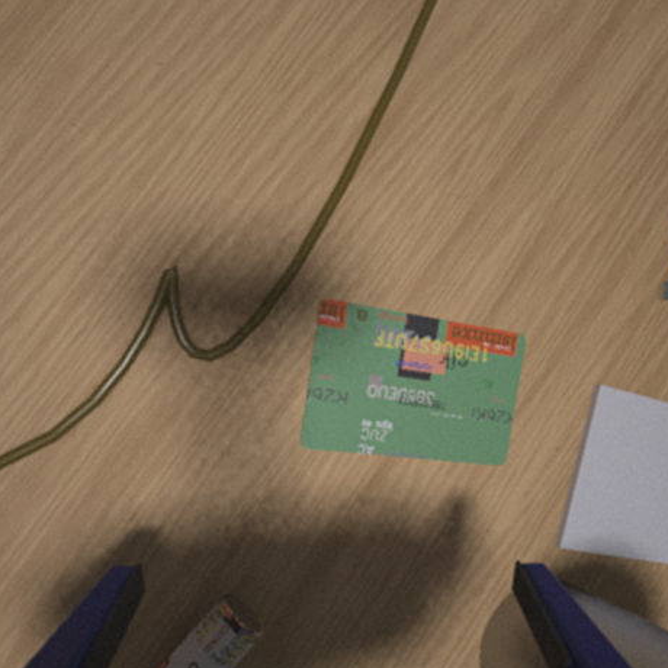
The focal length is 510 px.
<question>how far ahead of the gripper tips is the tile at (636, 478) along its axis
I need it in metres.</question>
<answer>Roughly 0.075 metres.</answer>
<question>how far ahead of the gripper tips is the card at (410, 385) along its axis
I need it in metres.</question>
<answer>Roughly 0.061 metres.</answer>
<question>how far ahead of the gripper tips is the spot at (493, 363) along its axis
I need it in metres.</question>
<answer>Roughly 0.072 metres.</answer>
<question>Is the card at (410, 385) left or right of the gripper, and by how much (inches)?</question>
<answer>Right 1.2 inches.</answer>
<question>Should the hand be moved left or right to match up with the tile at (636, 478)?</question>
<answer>Right.</answer>
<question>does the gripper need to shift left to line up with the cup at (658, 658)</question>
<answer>No.</answer>
